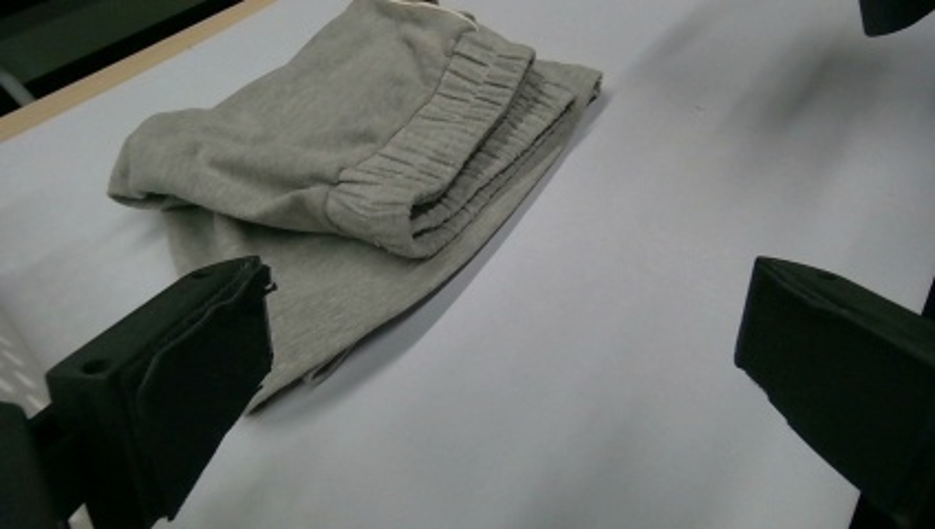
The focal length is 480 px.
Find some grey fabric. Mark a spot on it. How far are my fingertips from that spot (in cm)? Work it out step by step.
Where the fingertips would meet: pixel (510, 273), depth ~ 11.2 cm
Grey fabric: pixel (378, 150), depth ~ 22.8 cm
Forward = object depth - fingertip depth = 22.8 - 11.2 = 11.6 cm
Right of the fingertips ~ -5.3 cm
Down from the fingertips ~ -5.6 cm
Distance = sqrt(forward**2 + right**2 + down**2) = sqrt(11.6**2 + (-5.3)**2 + (-5.6)**2) = 13.9 cm
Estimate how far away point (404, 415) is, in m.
0.176
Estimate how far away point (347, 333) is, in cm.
18.2
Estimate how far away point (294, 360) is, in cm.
17.6
